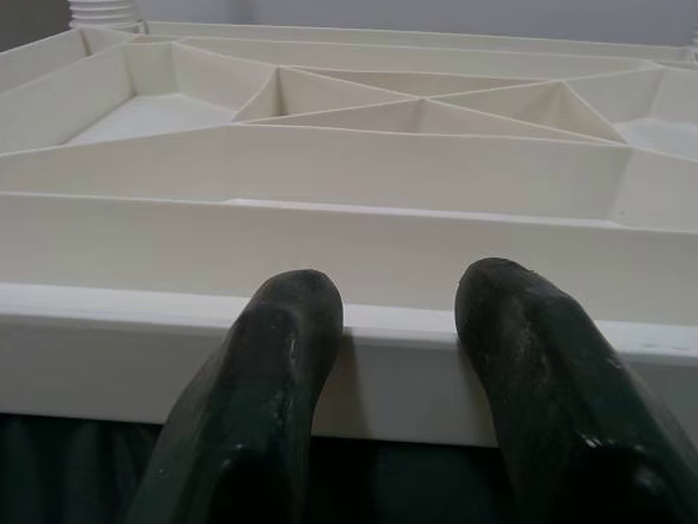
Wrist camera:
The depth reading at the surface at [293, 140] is 223 mm.
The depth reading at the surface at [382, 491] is 118 mm.
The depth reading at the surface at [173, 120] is 321 mm.
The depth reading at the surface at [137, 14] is 396 mm.
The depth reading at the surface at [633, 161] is 215 mm.
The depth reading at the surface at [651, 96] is 351 mm.
